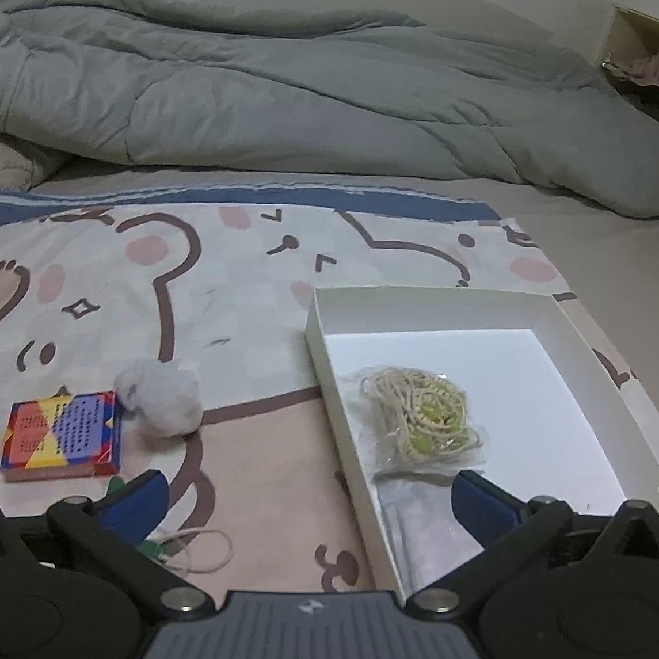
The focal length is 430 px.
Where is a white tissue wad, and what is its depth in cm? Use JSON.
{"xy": [161, 394], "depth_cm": 26.3}
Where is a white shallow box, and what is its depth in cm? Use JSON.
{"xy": [437, 302], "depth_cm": 38.6}
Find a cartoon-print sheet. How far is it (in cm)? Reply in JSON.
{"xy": [195, 275], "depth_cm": 39.4}
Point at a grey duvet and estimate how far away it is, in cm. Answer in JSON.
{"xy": [252, 87], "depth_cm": 55.5}
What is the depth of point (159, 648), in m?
0.049
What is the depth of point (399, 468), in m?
0.287
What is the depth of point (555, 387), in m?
0.392
